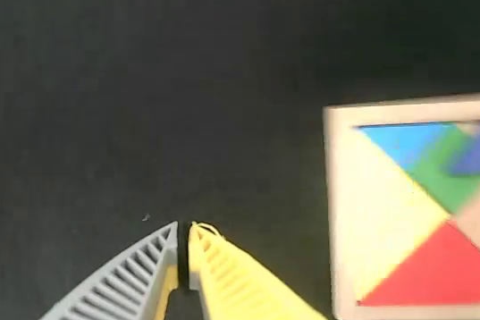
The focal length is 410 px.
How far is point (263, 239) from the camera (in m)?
0.230
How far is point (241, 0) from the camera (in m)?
0.213
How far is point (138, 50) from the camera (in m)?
0.220
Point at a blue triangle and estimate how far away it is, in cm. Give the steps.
Pixel: (403, 141)
Endpoints: (407, 124), (409, 170)
Span in the image = √((409 - 407)² + (170 - 124)²) = 46 px
True span ≈ 2.4 cm
Depth = focal length · true span / span in the image = 410 · 2.4 / 46 = 21.4 cm
